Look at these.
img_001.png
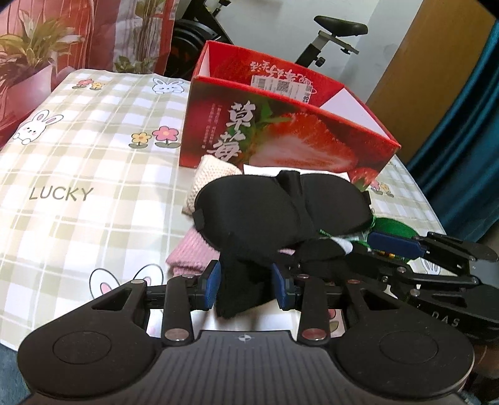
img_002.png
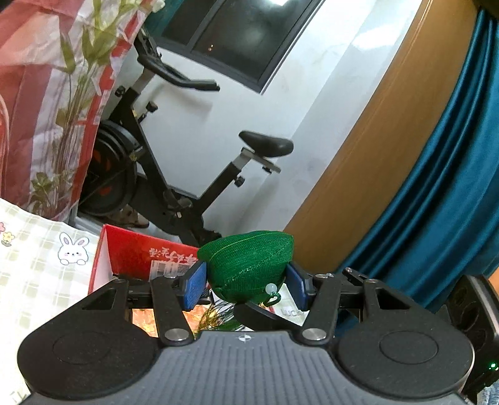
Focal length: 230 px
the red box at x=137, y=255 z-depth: 39.1 cm
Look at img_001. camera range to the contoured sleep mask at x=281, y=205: 24.9 cm
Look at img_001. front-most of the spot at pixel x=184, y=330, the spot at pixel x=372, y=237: the spot at pixel x=184, y=330
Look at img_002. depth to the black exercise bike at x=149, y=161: 99.4 cm
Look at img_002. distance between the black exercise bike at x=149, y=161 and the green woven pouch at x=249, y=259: 100.1 cm
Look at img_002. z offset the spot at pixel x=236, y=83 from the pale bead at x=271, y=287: 99.0 cm
